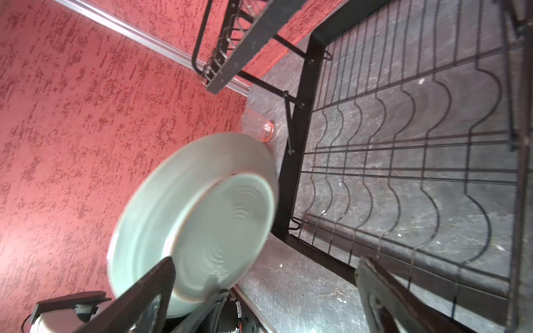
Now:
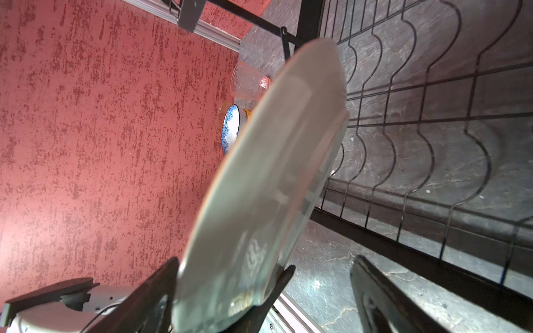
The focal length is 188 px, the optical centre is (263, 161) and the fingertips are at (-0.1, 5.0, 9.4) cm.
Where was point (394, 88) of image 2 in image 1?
[372, 147]
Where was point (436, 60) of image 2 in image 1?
[401, 130]
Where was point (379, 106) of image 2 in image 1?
[361, 159]
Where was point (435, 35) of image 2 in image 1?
[400, 111]
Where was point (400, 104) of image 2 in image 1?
[377, 160]
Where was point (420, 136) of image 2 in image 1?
[390, 188]
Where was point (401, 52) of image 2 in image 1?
[377, 119]
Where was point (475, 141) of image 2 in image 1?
[428, 196]
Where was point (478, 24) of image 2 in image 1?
[428, 109]
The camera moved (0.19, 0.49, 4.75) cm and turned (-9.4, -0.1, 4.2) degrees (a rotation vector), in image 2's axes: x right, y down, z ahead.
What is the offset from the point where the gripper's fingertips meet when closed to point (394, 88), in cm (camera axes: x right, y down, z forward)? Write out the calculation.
Same point in image 1: (372, 147)
Lens distortion: small
Without the rotation = (372, 147) rotated by (9.4, 0.1, -4.2) degrees = (373, 107)
Disparity in x = 373 - 394 = -21 px
Pixels from centre = 373 - 263 = 110 px
Depth = (focal length × move right - pixels from centre × move ahead) / disparity = (188 × 0.19 - 110 × 4.75) / (-21) = (35.72 - 522.5) / (-21) = -486.78 / (-21) = 23.2 cm
Right of the camera ≈ 16.3 cm
Down from the camera ≈ -8.4 cm
Offset = (right, down, depth) - fingertips = (16.3, -8.4, 23.2) - (-0.1, 5.0, 9.4) = (16.4, -13.4, 13.8) cm
Between the fingers? no
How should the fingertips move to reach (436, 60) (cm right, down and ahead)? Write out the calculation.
Same point in image 1: (401, 130)
Lens distortion: small
Without the rotation = (401, 130) rotated by (9.4, 0.1, -4.2) degrees = (404, 86)
Disparity in x = 404 - 436 = -32 px
Pixels from centre = 404 - 263 = 141 px
Depth = (focal length × move right - pixels from centre × move ahead) / disparity = (188 × 0.19 - 141 × 4.75) / (-32) = (35.72 - 669.75) / (-32) = -634.03 / (-32) = 19.8 cm
Right of the camera ≈ 18.4 cm
Down from the camera ≈ -10.0 cm
Offset = (right, down, depth) - fingertips = (18.4, -10.0, 19.8) - (-0.1, 5.0, 9.4) = (18.5, -15.0, 10.4) cm
Between the fingers? no
